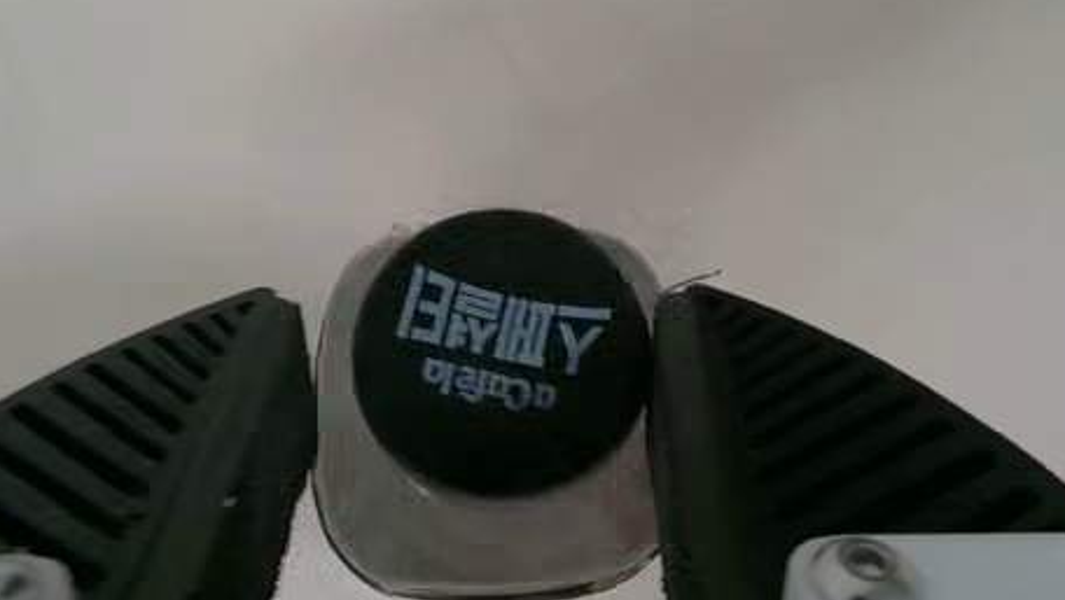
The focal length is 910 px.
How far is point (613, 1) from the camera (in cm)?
32.6
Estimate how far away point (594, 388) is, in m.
0.115
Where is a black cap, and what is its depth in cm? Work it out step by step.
Position in the image: (503, 337)
Edges: (502, 211), (502, 496)
Span in pixels = 496 - 211 = 285 px
Actual span ≈ 3.6 cm
Distance from the camera = focal length · actual span / span in pixels = 910 · 3.6 / 285 = 11.5 cm
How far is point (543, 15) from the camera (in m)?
0.323
